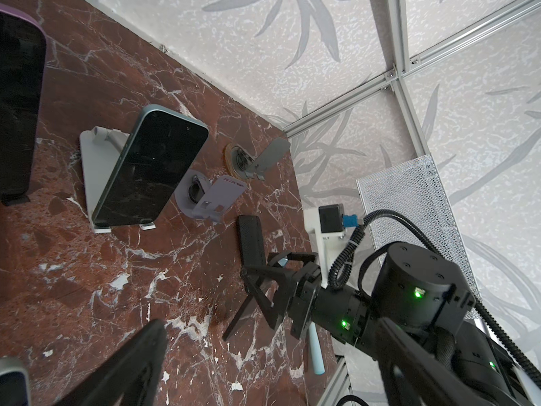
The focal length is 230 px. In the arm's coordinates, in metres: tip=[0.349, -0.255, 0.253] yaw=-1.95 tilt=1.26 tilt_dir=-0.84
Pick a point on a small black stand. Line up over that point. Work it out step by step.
Small black stand: pixel (15, 200)
Going straight down, the gripper lands at: (58, 347)
Offset right in the image: about -0.078 m
Offset up in the image: about 0.101 m
Image right, in the arm's axes = (cos(yaw), sin(yaw)) = (cos(-1.95), sin(-1.95)) = (-0.370, -0.929)
Image up, in the arm's axes = (-sin(yaw), cos(yaw)) = (0.929, -0.370)
Move = offset right * image right + offset up * image up = -0.078 * (-0.370, -0.929) + 0.101 * (0.929, -0.370) = (0.123, 0.035) m
New position = tip + move = (0.349, -0.255) + (0.123, 0.035) = (0.472, -0.220) m
Length of the move = sqrt(0.123^2 + 0.035^2) = 0.128 m
Lined up before moving (within 0.02 m)? 0.128 >= 0.02, so no
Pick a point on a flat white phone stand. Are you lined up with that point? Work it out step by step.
Flat white phone stand: pixel (91, 176)
Going straight down, the gripper lands at: (58, 347)
Offset right in the image: about -0.035 m, ignoring height (the point only appears right of the landing spot because of the viewpoint)
Offset up in the image: about 0.160 m
Image right, in the arm's axes = (cos(yaw), sin(yaw)) = (cos(-1.95), sin(-1.95)) = (-0.370, -0.929)
Image up, in the arm's axes = (-sin(yaw), cos(yaw)) = (0.929, -0.370)
Move = offset right * image right + offset up * image up = -0.035 * (-0.370, -0.929) + 0.160 * (0.929, -0.370) = (0.162, -0.027) m
New position = tip + move = (0.349, -0.255) + (0.162, -0.027) = (0.511, -0.282) m
Length of the move = sqrt(0.162^2 + (-0.027)^2) = 0.164 m
Lined up (within 0.02 m)? 0.164 >= 0.02, so no
